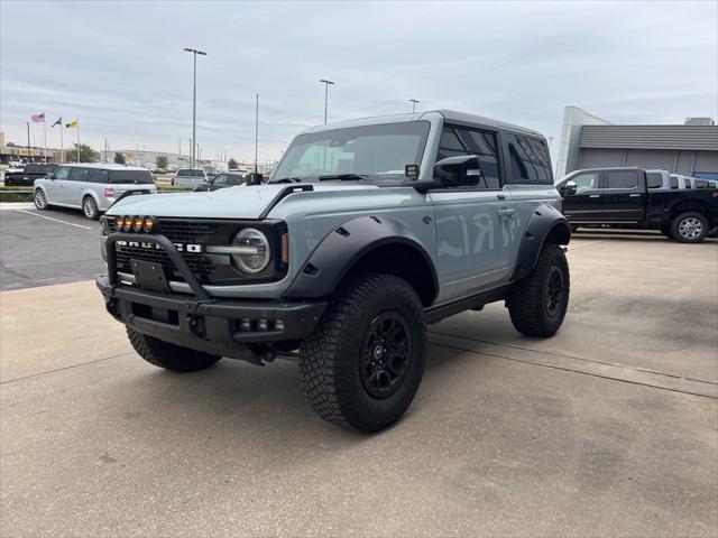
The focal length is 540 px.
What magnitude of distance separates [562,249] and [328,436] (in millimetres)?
3215

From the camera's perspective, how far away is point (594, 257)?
1096 cm

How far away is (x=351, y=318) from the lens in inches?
108

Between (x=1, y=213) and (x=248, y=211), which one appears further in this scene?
(x=1, y=213)

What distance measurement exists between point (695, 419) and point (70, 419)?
3.78 meters

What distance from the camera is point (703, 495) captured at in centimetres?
247

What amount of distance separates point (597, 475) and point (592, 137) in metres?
34.6

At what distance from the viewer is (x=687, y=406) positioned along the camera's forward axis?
348 centimetres

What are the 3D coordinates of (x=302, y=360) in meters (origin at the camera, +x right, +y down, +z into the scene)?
(-0.29, 0.48, 2.80)

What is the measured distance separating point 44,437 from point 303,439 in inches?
57.2

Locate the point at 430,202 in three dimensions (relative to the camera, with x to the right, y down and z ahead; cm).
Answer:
(46, -43, 350)

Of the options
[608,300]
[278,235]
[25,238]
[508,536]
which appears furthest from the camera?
[25,238]

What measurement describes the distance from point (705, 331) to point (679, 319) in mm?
421

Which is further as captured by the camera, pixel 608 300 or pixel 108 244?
pixel 608 300

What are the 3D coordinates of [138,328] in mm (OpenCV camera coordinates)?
(-1245, 339, 3041)

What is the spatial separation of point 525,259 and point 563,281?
87cm

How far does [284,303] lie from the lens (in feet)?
8.49

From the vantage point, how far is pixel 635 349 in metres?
4.73

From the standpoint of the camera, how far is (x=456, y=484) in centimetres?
254

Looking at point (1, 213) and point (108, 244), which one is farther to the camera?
point (1, 213)

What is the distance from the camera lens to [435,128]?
3744 mm

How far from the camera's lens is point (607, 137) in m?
32.8

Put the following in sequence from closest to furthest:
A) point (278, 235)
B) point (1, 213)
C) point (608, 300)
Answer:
point (278, 235) < point (608, 300) < point (1, 213)
